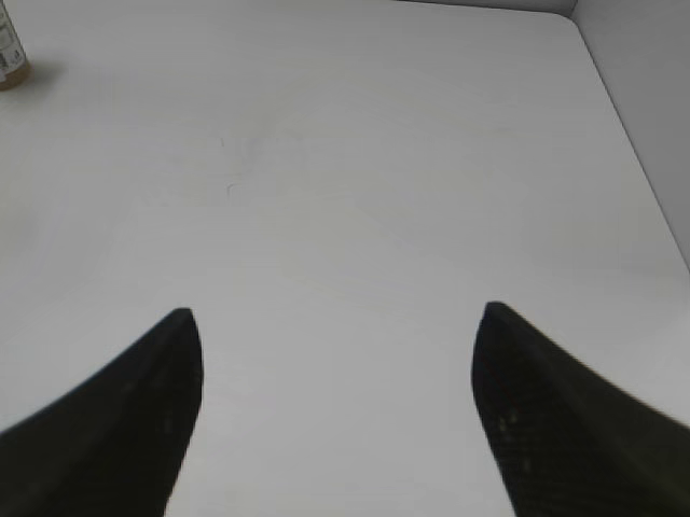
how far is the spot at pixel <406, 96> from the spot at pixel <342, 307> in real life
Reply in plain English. Around 24.2 cm.
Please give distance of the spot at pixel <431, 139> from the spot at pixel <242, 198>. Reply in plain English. Just about 17.7 cm.
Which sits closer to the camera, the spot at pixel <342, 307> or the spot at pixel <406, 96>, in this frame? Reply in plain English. The spot at pixel <342, 307> is closer to the camera.
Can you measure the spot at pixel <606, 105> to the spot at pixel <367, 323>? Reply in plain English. Around 34.5 cm, point to point.
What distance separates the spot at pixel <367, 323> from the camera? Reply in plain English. It's roughly 35.5 cm from the lens.
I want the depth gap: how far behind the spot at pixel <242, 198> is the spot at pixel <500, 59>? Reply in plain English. 14.0 cm farther.
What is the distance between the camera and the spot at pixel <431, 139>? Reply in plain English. Roughly 47.2 cm.
